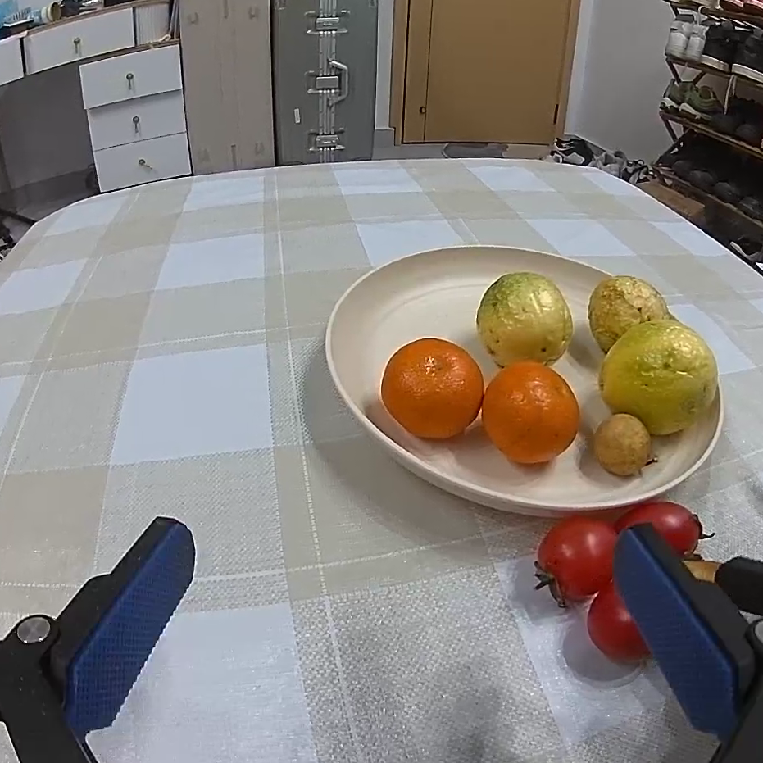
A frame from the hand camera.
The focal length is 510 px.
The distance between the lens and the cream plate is 343 millimetres.
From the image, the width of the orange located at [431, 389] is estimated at 48 millimetres.
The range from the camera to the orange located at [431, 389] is 229 millimetres.
